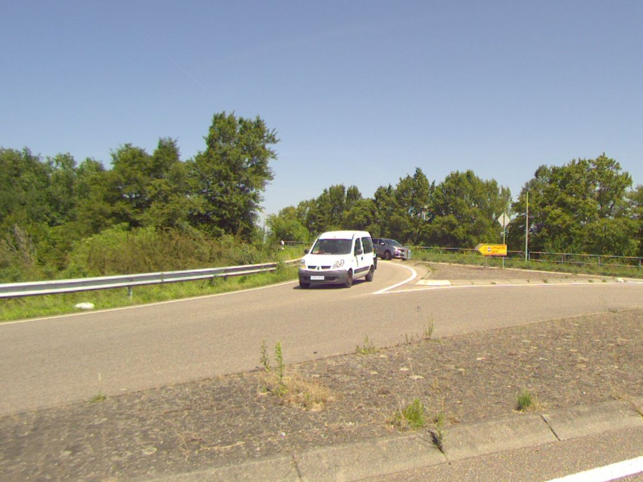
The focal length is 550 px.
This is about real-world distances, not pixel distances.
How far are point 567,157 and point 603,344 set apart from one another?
4626 cm

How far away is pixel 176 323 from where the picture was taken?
378 inches

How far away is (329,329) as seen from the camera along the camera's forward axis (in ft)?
28.2

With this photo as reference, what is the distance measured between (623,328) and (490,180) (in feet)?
154

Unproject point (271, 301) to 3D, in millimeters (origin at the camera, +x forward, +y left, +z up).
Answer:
(12893, 1147, -1341)

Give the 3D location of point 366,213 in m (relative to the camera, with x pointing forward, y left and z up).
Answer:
(67.22, -5.56, 3.28)

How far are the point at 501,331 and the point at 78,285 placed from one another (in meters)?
10.5

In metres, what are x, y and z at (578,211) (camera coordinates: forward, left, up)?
(47.16, -22.95, 2.53)

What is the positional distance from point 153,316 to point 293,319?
2803mm

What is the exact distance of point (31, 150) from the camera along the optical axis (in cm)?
6909

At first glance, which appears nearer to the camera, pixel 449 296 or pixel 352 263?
pixel 449 296

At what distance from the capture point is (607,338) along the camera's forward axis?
22.8 ft

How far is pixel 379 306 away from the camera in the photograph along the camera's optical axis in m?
11.3

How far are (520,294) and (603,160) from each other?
35967 mm

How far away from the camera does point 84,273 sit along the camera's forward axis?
1664 centimetres

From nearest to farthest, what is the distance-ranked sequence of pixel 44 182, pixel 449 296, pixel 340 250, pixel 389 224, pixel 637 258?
pixel 449 296
pixel 340 250
pixel 637 258
pixel 389 224
pixel 44 182

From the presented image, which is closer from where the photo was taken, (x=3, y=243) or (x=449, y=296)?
(x=449, y=296)

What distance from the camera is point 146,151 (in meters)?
37.1

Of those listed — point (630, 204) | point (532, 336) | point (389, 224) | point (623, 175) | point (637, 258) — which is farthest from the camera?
point (389, 224)

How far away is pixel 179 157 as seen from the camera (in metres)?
38.5

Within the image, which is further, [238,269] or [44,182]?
[44,182]

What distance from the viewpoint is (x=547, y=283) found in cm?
1745

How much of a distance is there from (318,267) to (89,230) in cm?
2290
